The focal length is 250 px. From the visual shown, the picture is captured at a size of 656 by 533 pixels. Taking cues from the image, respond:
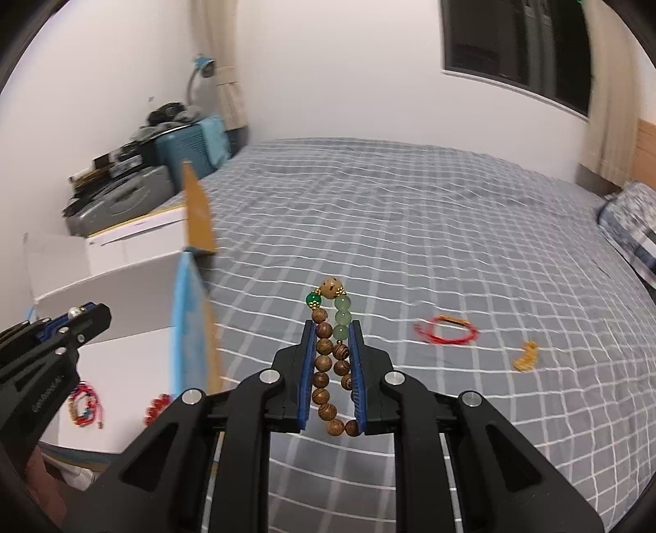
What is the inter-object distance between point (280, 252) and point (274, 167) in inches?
23.39

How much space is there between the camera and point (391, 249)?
1.615ft

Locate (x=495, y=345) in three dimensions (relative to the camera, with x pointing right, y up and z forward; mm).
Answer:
(222, -109, 287)

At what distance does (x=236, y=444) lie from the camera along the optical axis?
0.147 feet

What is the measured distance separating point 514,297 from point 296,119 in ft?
3.81

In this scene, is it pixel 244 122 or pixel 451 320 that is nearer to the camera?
pixel 451 320

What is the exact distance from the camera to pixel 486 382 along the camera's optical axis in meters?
0.25

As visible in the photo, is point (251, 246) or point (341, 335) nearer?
point (341, 335)

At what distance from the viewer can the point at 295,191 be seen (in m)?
0.75

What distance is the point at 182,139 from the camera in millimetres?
814

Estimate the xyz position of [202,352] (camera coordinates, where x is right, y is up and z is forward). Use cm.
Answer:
(-14.0, -9.0, 22.9)

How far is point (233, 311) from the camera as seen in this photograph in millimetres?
353

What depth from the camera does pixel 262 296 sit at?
1.251 feet

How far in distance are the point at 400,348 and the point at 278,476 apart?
0.686 feet

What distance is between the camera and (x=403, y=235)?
54.3 cm

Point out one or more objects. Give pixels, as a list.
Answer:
- red string bracelet [447,329]
- multicoloured bracelet [86,404]
- wooden bead bracelet [328,352]

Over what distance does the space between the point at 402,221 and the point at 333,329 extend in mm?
521

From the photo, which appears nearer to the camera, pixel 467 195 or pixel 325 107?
pixel 467 195
